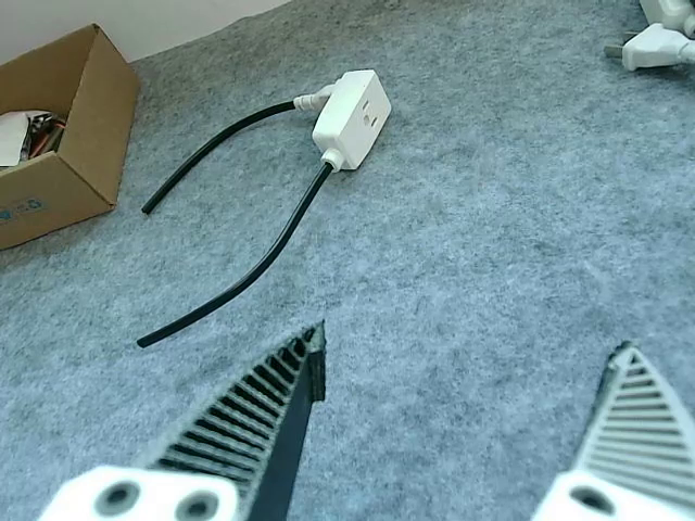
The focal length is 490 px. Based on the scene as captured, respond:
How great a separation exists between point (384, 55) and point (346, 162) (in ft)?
0.403

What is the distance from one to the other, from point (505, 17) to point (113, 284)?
33.9 centimetres

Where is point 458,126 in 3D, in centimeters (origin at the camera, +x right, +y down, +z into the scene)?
(6.9, -8.7, 31.2)

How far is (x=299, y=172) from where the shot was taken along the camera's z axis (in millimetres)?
343

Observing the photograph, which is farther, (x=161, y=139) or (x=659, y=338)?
(x=161, y=139)

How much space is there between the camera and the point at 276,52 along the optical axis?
448 mm

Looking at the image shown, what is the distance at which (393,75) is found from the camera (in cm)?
36.8

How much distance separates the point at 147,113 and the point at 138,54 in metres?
0.097

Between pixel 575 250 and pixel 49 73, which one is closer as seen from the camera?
pixel 575 250

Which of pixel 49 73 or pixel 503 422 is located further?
pixel 49 73

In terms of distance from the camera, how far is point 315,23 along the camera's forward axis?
45.8 centimetres

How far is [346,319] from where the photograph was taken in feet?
0.845

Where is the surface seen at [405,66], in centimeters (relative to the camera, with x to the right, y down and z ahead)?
(4.1, -14.7, 36.7)

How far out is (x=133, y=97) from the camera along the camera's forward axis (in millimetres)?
477

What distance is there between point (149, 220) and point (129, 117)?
0.470 ft

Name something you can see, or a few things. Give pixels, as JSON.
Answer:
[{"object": "cardboard box", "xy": [65, 121]}]

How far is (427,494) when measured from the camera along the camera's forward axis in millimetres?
196

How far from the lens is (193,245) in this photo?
337mm
